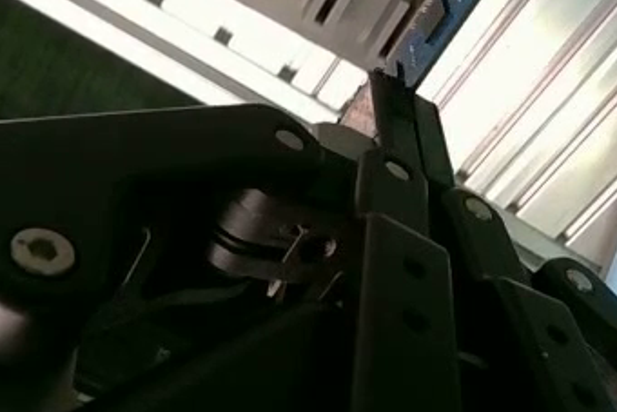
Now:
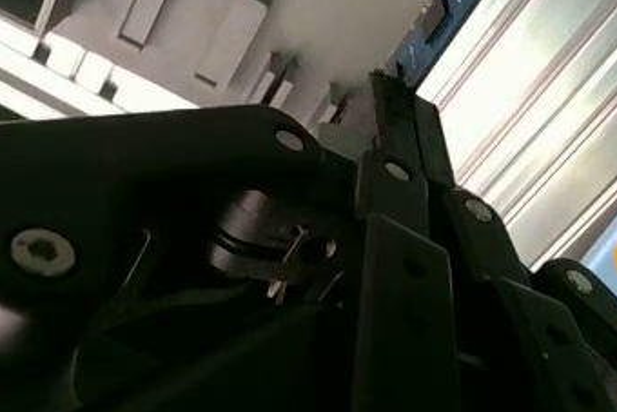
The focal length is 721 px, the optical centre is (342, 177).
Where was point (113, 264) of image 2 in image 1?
on the gripper
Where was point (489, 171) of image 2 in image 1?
[562, 86]
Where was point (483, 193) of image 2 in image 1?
[554, 111]
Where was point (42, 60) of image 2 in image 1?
out of view
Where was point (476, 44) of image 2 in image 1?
out of view
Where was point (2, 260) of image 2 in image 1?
on the gripper
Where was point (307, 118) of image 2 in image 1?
[372, 24]
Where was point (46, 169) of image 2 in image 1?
on the gripper
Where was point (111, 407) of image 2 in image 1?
on the gripper
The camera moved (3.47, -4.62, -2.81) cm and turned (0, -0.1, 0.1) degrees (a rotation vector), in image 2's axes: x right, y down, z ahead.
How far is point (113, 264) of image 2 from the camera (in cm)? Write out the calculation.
Match in image 1: it moves with the camera, so can't triangulate
Depth ≈ 7.6 cm
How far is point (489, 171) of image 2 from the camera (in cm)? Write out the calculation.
Match in image 1: (562, 86)
Lens distortion: small
Corrected for the turn = (562, 86) rotated by (0, 0.1, -0.1) degrees = (563, 86)
Shift in y = 86 − 171 = -85 px
Pixels from centre = 86 − 177 = -91 px
Depth = (focal length × move down − pixels from centre × move ahead) ÷ shift = (721 × (-4.62) − (-91) × (-2.81)) ÷ (-85) = (-3331.02 − 255.71) ÷ (-85) = -3586.73 ÷ (-85) = 42.2 cm
